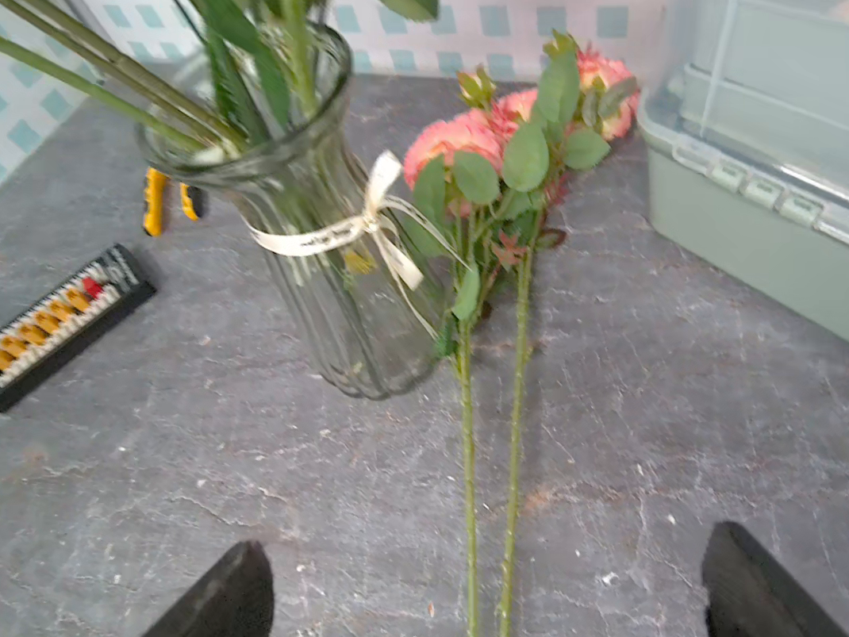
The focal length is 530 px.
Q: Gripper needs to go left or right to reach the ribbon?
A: Left.
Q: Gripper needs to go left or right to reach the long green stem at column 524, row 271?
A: Right.
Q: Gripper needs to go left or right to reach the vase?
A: Left.
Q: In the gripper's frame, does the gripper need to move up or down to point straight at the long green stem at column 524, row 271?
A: Down.
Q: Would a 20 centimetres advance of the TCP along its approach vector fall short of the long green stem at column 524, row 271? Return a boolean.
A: True
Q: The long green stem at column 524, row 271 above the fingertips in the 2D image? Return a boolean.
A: True.
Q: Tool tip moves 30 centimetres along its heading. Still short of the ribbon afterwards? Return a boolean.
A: False
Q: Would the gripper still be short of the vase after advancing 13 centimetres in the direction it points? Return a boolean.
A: True
